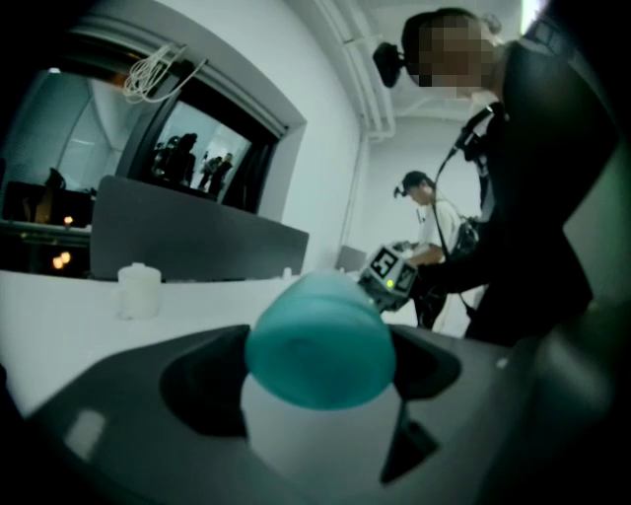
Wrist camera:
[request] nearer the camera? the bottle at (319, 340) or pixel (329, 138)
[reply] the bottle at (319, 340)
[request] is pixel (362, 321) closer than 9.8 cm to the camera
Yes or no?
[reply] yes
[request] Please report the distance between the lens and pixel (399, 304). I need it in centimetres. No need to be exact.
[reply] 27 cm
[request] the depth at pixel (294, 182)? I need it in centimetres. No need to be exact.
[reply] 86 cm
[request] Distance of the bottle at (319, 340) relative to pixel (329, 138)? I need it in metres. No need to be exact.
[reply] 1.46 m
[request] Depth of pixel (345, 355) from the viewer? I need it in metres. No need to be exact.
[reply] 0.07 m
